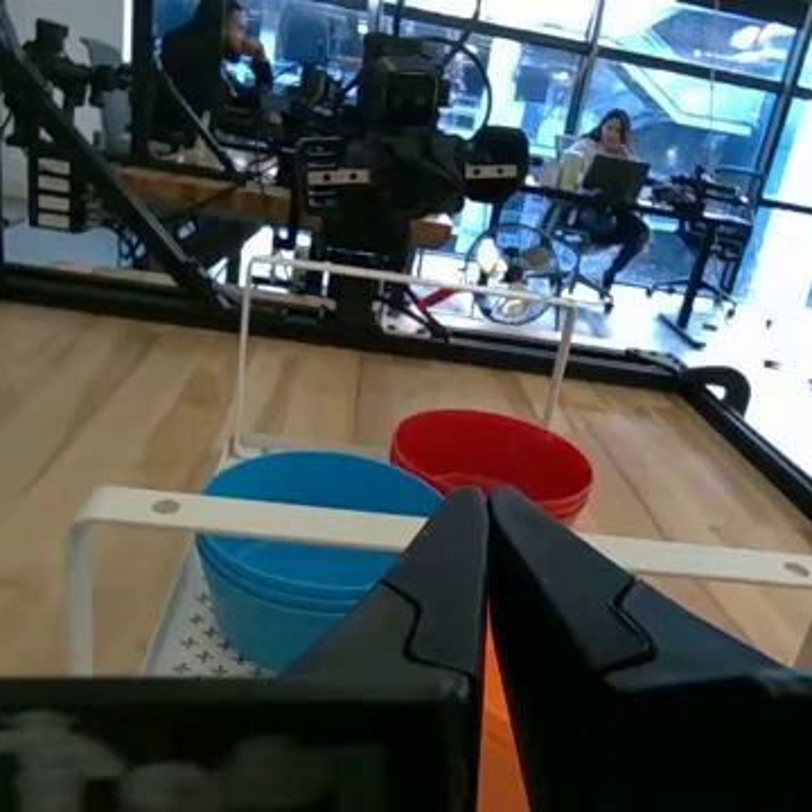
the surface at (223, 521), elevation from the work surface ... 5 in
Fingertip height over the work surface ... 7 in
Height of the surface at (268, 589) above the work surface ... 2 in
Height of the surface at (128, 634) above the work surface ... 0 in
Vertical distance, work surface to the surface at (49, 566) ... 0 in
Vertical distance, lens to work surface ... 9 in
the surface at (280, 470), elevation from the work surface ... 2 in
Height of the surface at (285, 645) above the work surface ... 1 in
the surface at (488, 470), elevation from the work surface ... 1 in
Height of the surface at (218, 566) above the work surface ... 2 in
